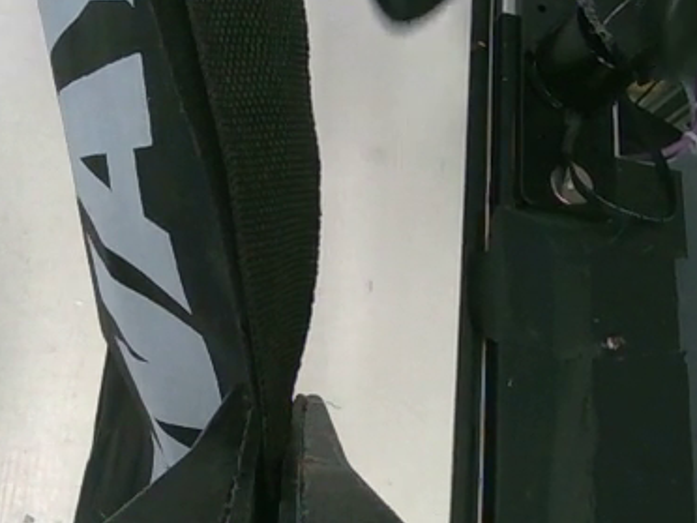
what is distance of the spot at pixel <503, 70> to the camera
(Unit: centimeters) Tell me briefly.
Looking through the camera, the spot at pixel <503, 70> is about 55.5 centimeters away.

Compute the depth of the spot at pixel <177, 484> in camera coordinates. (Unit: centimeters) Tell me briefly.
Measured from the camera, the spot at pixel <177, 484> is 9.5 centimeters away.

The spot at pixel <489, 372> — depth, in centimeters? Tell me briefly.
Looking through the camera, the spot at pixel <489, 372> is about 48.5 centimeters away.

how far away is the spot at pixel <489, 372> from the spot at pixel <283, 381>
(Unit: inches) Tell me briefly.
Straight-line distance, the spot at pixel <283, 381> to the spot at pixel <489, 372>: 15.1 inches.

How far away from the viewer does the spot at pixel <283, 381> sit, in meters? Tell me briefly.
The spot at pixel <283, 381> has a depth from the camera of 0.117 meters.

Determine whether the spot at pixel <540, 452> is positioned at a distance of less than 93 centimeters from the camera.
yep

